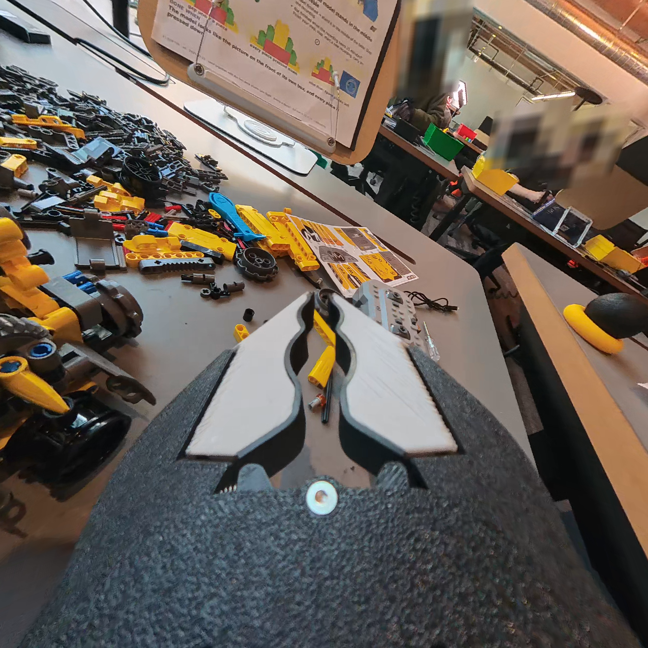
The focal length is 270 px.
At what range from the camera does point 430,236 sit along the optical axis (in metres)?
1.890

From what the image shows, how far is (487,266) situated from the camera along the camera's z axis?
201.7 centimetres

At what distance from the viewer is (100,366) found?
0.111 m

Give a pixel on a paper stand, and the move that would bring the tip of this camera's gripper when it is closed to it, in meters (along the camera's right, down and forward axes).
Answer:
[273, 52], offset (-0.069, -0.359, 0.221)

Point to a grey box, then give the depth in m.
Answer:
[385, 308], 0.253 m

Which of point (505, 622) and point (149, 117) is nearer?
point (505, 622)

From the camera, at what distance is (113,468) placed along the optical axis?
12.7 centimetres

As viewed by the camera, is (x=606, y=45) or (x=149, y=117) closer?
(x=149, y=117)

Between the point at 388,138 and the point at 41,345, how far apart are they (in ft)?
5.214

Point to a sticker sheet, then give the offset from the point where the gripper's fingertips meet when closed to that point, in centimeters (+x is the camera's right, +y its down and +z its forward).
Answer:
[354, 252], offset (4.3, -8.6, 22.7)

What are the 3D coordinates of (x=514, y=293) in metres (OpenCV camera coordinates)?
(1.886, -0.305, 2.687)

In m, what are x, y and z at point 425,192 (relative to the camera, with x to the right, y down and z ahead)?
(0.656, -0.853, 1.764)

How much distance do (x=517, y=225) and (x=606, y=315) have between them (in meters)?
1.578

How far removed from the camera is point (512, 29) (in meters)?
4.404

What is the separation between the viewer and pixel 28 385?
84mm

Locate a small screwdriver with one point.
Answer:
(429, 342)

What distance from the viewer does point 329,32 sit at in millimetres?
386

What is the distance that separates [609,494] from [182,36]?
0.651 meters

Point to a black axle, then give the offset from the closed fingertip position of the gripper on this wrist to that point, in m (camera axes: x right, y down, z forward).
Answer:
(327,399), offset (0.003, 0.069, 0.046)

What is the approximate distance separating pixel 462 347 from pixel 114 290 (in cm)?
35.3

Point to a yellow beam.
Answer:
(324, 327)

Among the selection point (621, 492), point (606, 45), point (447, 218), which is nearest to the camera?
point (621, 492)

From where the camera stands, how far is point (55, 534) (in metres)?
0.107
